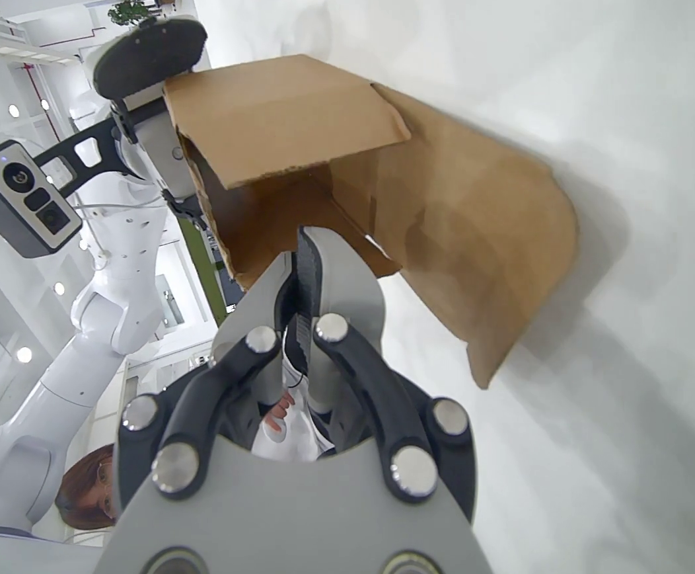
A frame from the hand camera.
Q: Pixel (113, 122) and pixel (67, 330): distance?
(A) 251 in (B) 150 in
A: (A) 251 in
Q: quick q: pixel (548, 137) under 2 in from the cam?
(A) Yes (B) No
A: (B) No
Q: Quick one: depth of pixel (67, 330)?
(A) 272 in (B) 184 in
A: (B) 184 in
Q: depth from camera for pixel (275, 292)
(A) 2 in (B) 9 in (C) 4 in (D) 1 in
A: (C) 4 in
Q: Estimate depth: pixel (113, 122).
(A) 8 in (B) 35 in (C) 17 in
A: (A) 8 in
